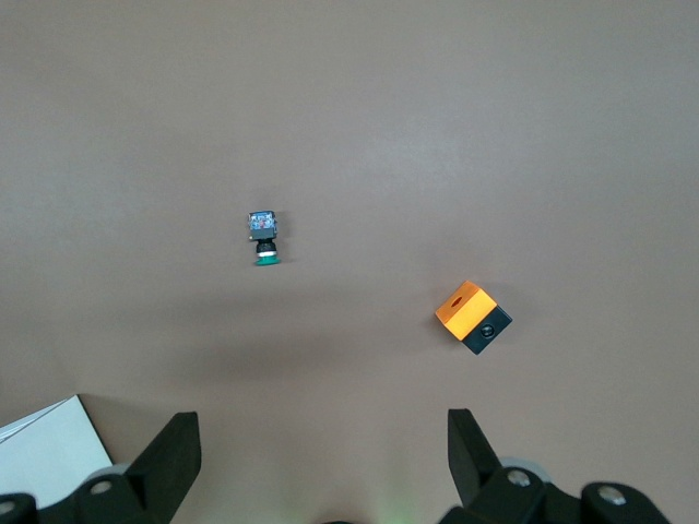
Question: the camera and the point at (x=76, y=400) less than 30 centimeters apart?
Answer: No

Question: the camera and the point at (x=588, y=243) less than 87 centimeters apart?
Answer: Yes

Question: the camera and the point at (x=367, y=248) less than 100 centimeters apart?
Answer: Yes

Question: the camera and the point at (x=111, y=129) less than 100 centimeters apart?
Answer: Yes

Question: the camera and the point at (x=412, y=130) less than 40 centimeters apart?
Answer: No

